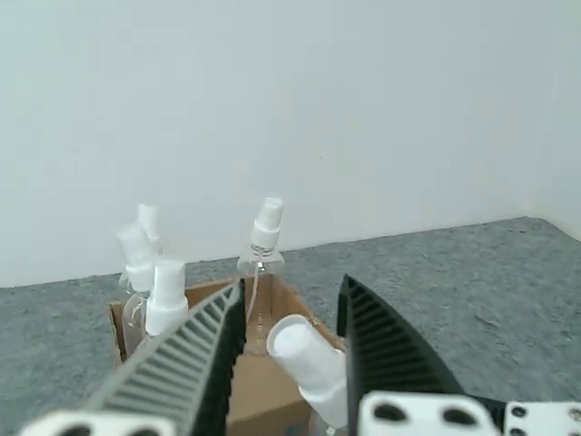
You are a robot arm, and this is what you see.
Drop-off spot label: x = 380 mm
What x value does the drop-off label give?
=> The drop-off label gives an x value of 380 mm.
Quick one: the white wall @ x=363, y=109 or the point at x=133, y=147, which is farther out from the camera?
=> The white wall @ x=363, y=109
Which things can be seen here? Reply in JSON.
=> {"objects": ["spray bottles with white caps", "brown box", "gripper fingers", "grey surface", "pale wall"]}
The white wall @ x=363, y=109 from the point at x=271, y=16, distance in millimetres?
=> 180 millimetres
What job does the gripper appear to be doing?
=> It seems to be packing bottles into a box or taking them out.
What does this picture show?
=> A gripper reaches toward clear spray bottles with white caps in and around an open brown box on a grey surface, with a pale wall behind.
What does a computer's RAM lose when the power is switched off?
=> The data stored in it
